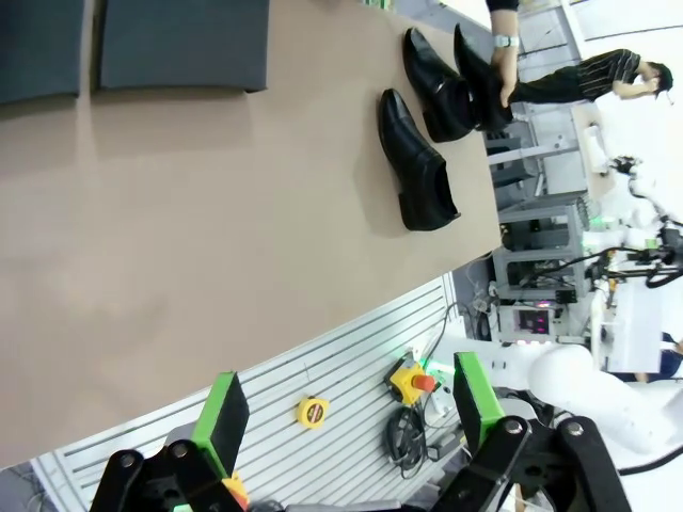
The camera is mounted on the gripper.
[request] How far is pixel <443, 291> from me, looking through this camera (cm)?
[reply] ~103.6 cm
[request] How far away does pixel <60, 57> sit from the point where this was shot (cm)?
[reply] ~27.5 cm
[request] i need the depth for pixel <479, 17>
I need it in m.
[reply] ~1.119 m
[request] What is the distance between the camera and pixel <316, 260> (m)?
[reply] ~0.581 m
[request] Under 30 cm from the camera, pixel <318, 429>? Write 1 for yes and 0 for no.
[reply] 0
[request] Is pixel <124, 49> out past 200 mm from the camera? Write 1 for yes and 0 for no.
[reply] 1
